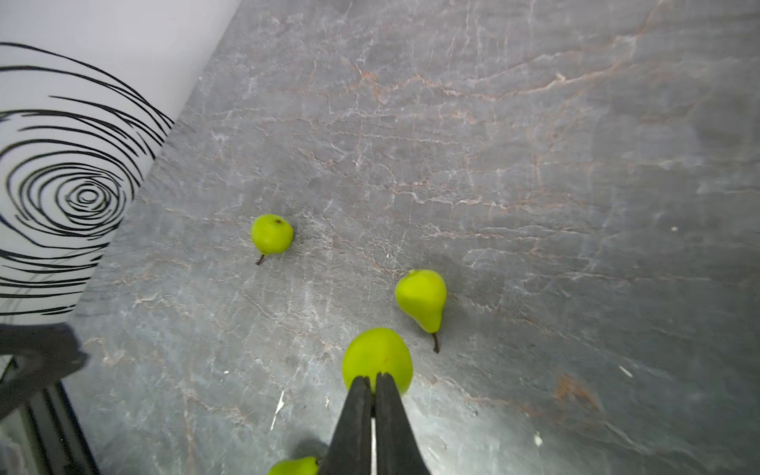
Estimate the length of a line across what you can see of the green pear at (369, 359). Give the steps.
Actual span ≈ 3.0 cm
Edge pixels: (343, 359), (411, 361)
Span in pixels = √((411 - 343)² + (361 - 359)²) = 68 px
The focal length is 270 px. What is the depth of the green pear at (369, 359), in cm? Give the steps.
Distance from the camera = focal length · actual span / span in pixels = 270 · 3.0 / 68 = 11.9 cm
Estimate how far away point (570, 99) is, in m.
0.170
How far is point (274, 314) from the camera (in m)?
0.217
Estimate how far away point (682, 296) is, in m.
0.128
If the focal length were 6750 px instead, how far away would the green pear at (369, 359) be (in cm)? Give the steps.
Distance from the camera = focal length · actual span / span in pixels = 6750 · 3.0 / 68 = 297.8 cm
